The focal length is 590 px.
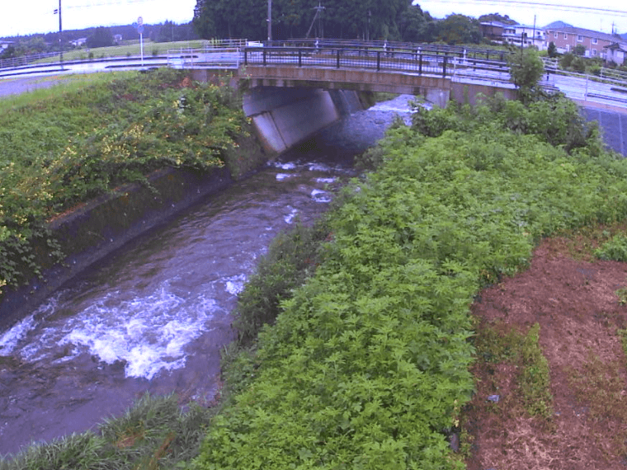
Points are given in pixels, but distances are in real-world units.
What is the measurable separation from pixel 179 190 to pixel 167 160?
3.59 ft

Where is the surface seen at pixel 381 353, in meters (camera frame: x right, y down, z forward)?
(0.79, 1.38, 6.88)

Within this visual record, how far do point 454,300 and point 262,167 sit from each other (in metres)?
18.4

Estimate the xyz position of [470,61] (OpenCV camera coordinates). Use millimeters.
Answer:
(6970, -7699, 26092)

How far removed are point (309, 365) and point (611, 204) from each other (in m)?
8.20

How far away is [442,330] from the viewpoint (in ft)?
24.2

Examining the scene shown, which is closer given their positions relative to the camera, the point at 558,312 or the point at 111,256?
the point at 558,312

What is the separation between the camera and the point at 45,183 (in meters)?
15.8

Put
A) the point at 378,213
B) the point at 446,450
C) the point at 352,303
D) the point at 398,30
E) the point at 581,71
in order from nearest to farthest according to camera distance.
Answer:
1. the point at 446,450
2. the point at 352,303
3. the point at 378,213
4. the point at 581,71
5. the point at 398,30

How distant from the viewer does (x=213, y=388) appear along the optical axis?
34.7ft

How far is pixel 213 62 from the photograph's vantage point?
29.5 metres

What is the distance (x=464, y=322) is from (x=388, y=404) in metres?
1.71

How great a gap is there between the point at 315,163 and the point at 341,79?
3.82 m

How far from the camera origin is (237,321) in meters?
11.4

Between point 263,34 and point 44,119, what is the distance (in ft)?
131

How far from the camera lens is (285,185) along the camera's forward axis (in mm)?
22668

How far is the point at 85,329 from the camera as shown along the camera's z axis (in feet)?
42.3

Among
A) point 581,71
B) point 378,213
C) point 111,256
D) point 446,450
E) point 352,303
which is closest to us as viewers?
point 446,450

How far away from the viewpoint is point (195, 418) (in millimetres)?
8286

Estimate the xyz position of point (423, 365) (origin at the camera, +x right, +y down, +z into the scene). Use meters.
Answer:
(1.26, 1.49, 6.75)

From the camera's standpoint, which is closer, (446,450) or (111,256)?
(446,450)

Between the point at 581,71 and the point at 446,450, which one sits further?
the point at 581,71

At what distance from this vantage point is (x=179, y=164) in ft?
65.0
